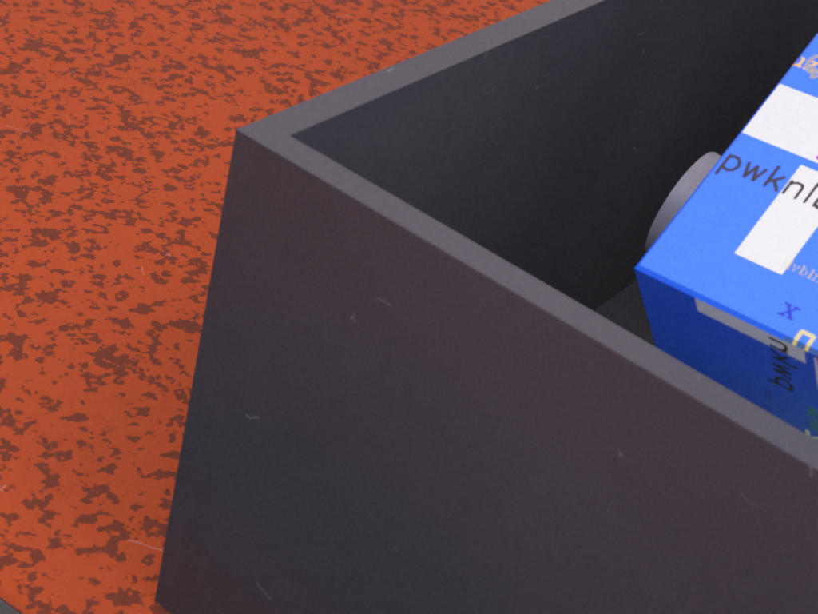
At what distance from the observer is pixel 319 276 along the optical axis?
0.914 ft

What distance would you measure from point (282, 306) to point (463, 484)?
4.7cm

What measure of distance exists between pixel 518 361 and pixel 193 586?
0.111 meters

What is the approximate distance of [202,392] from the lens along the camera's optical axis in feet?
1.014

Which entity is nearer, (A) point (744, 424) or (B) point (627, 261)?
(A) point (744, 424)

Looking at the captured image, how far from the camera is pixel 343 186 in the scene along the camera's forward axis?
26.9 centimetres

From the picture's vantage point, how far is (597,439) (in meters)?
0.254

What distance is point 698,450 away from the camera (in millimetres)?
243

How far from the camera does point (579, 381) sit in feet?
0.828

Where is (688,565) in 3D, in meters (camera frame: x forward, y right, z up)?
(0.253, 0.045, -0.042)

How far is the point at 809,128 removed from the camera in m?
0.310

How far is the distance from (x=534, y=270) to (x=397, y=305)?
149mm

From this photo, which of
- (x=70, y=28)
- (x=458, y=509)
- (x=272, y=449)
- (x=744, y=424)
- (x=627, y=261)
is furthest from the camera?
(x=70, y=28)

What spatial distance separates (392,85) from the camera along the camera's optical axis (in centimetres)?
30.5

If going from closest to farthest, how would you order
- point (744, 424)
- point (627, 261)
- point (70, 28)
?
point (744, 424)
point (627, 261)
point (70, 28)

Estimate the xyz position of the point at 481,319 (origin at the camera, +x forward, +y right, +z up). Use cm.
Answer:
(26.0, 1.2, -0.2)

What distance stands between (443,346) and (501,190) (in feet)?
0.361

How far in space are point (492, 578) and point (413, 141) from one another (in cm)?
9.3

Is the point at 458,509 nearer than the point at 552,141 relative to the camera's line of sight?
Yes

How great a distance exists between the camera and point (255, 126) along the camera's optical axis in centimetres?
28.0

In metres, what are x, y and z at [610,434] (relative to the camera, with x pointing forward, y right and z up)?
(0.252, 0.033, -0.021)

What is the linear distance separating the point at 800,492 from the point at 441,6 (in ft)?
1.432
